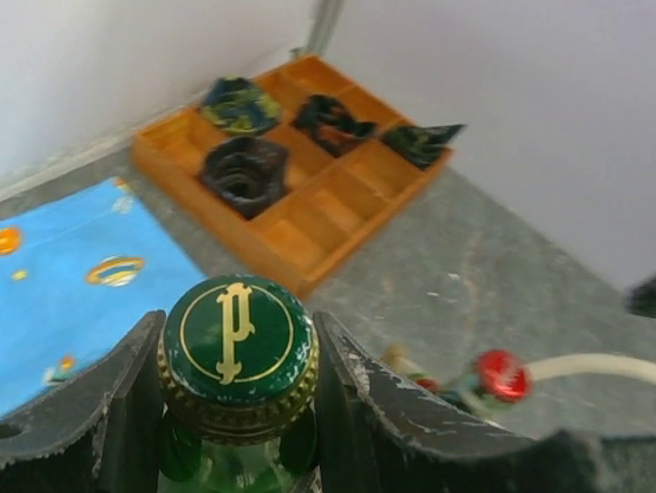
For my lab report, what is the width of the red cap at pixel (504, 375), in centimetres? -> Approx. 2.7 centimetres
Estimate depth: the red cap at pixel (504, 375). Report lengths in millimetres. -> Approx. 261 millimetres
